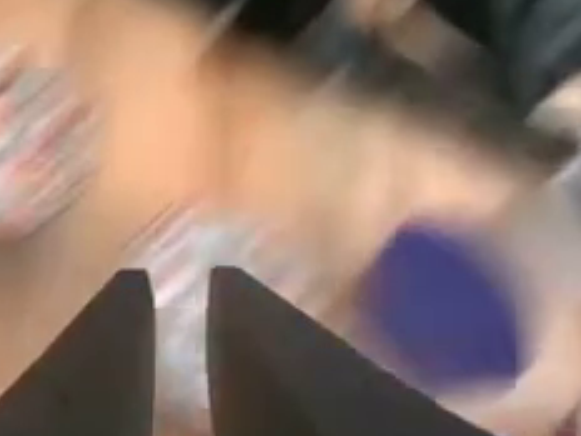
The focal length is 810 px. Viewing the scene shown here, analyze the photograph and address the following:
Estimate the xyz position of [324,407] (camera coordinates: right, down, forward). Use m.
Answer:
(0.002, 0.016, 0.072)

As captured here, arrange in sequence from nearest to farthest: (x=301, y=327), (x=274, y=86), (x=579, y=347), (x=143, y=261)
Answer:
(x=301, y=327), (x=143, y=261), (x=274, y=86), (x=579, y=347)

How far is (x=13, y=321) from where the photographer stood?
1.343ft

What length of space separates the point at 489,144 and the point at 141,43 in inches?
13.34

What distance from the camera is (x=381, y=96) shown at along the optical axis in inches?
27.99

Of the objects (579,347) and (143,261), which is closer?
(143,261)

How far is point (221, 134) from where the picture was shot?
57.8 centimetres

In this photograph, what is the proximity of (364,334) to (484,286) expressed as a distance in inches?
3.89

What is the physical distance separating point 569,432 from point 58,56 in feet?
1.350

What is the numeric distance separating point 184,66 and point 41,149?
18.6cm

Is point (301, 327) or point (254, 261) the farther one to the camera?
point (254, 261)

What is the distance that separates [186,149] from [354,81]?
0.653 feet

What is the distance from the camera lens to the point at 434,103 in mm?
736

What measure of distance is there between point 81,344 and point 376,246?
0.545 m

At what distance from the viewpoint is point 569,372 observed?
0.676 metres

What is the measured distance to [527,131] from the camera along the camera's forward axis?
0.804 m

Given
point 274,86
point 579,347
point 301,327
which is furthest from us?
point 579,347

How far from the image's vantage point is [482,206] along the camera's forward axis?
722mm

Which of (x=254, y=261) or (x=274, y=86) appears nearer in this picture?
(x=254, y=261)

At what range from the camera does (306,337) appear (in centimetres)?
8.7

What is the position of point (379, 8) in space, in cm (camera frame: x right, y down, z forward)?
(7.7, -19.1, 76.4)

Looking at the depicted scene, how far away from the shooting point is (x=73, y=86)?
1.691 ft

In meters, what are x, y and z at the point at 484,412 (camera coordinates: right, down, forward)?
(0.124, 0.129, 0.596)
